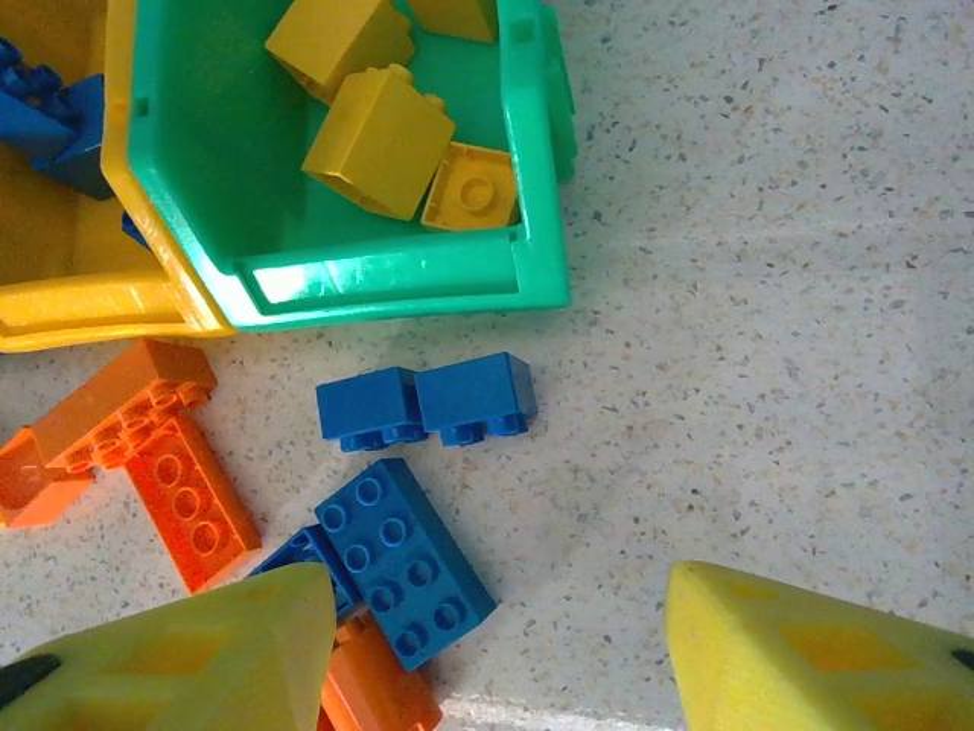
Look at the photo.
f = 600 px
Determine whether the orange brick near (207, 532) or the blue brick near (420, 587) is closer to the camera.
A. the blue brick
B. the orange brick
A. the blue brick
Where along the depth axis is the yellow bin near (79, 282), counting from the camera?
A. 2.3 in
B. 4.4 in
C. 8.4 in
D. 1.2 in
C. 8.4 in
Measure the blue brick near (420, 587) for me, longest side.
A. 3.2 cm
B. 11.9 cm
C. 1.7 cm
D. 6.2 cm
D. 6.2 cm
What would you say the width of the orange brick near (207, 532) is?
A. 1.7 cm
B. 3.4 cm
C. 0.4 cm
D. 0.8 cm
B. 3.4 cm
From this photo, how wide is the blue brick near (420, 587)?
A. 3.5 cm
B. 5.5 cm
A. 3.5 cm
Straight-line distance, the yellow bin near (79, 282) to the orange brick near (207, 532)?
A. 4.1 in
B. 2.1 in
A. 4.1 in
